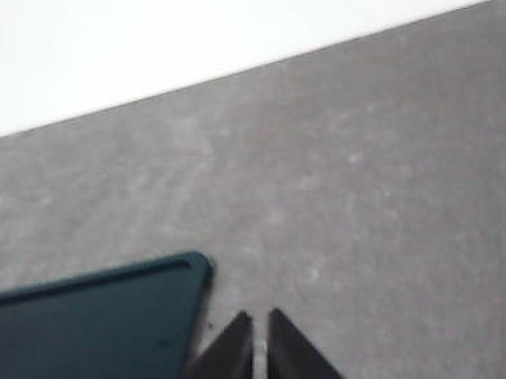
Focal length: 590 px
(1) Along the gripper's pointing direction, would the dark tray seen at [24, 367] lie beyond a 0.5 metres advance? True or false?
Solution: false
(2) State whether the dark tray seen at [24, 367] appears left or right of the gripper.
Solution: left
